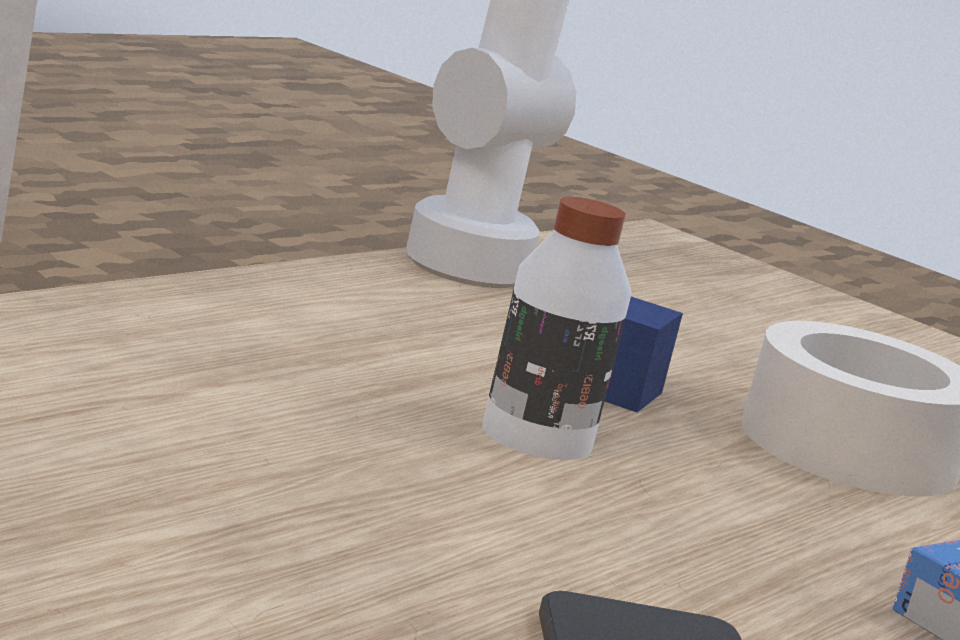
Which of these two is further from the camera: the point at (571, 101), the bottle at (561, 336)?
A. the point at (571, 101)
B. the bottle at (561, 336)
A
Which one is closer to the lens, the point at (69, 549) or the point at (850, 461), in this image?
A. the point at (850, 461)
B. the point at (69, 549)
B
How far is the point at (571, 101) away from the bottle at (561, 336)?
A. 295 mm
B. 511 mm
A
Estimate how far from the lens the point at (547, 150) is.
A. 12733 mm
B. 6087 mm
B
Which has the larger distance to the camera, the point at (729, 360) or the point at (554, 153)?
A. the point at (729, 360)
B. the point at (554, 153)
B
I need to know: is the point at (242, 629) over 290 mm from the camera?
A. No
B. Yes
B
